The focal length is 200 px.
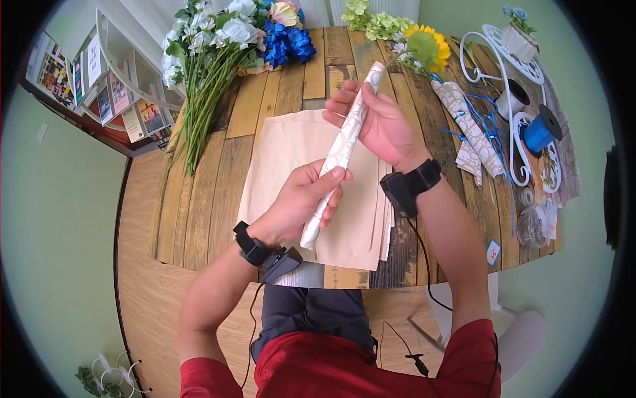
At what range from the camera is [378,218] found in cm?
33.9

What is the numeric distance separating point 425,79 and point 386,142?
0.339 m

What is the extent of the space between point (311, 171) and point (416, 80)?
1.345 feet

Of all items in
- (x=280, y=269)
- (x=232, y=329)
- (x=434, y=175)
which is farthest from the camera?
(x=232, y=329)

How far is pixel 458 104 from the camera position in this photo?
1.114 feet

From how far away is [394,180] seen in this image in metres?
0.259

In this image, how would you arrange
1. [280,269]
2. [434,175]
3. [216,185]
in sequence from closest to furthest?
[434,175], [280,269], [216,185]

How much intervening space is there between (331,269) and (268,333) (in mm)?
351

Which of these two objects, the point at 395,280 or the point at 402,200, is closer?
the point at 402,200

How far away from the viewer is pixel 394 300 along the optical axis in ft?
2.986

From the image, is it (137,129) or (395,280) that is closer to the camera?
(395,280)

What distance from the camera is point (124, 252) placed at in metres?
1.329

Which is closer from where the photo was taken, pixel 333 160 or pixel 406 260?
pixel 333 160

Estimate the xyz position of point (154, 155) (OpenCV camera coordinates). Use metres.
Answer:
(-1.494, -0.399, 1.521)

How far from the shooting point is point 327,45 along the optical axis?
19.75 inches

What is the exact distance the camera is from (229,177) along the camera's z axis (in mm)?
434

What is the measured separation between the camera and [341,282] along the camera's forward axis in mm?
332

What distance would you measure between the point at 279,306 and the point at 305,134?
497 mm

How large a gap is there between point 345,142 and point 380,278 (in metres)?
0.234

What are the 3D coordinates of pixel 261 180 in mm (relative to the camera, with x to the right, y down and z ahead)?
(-97, -35, 410)

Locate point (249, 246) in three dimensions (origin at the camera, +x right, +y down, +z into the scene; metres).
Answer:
(-0.081, 0.067, 0.265)

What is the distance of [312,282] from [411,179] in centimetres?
23.9

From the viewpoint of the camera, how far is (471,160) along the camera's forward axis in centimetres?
32.1
